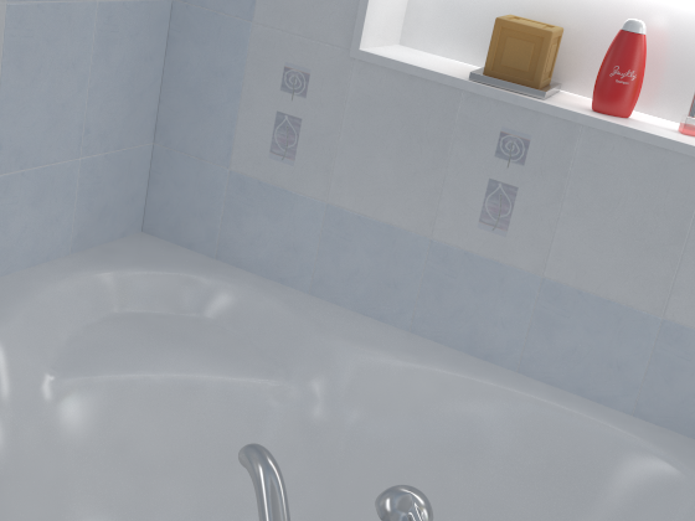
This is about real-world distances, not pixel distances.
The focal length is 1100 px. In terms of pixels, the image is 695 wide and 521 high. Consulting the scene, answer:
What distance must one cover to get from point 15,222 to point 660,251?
1.28 metres

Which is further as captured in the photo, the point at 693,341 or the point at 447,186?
the point at 447,186

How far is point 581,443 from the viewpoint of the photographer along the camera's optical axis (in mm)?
2157

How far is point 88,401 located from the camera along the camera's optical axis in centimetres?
212

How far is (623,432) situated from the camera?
2.13 m

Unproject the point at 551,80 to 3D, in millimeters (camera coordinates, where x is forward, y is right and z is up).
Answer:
(2312, 432, 382)

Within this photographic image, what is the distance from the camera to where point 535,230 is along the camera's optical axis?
2.20 m

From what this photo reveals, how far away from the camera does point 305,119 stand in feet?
7.83

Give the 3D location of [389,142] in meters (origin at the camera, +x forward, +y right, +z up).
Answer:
(2.31, 0.09, 0.25)

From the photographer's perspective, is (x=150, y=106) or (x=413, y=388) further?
(x=150, y=106)

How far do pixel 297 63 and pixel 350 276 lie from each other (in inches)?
18.6

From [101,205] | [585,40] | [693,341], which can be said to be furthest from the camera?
[101,205]

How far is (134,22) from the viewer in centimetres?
238

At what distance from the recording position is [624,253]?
2.13 m

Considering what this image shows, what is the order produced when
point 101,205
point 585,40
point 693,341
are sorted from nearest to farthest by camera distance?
1. point 693,341
2. point 585,40
3. point 101,205

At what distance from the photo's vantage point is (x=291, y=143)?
2415 mm

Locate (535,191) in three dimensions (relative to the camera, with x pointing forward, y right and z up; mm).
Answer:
(2183, 376, 138)

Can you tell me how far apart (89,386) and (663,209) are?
1.14 meters

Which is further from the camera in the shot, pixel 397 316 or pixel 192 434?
pixel 397 316

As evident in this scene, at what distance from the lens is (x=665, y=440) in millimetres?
2116

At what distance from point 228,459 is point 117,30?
3.02 feet

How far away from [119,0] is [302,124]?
1.48ft

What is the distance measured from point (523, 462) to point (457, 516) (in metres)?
0.17
